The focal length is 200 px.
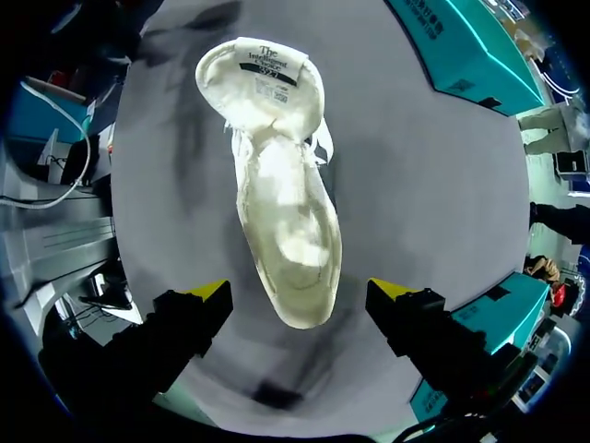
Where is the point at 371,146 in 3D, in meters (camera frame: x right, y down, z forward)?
(0.096, -0.087, 0.236)

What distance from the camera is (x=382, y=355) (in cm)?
26.1

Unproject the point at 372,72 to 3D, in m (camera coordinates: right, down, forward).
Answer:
(0.112, -0.213, 0.226)

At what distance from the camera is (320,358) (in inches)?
10.26

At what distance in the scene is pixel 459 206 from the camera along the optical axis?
240 mm

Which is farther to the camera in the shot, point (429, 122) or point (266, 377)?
point (266, 377)

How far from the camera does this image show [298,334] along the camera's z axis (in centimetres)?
25.6

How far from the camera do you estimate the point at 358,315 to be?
254 mm

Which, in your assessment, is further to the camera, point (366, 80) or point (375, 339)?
point (375, 339)

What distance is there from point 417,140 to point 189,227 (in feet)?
1.149

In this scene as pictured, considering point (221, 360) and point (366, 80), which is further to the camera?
point (221, 360)

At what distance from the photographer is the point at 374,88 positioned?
0.229 metres

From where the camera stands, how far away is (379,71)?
8.89 inches

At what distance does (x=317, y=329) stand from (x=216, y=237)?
0.656 ft

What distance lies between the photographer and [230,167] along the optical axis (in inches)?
9.40

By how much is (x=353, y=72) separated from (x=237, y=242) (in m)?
0.294

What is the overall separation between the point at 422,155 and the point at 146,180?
42.7 centimetres
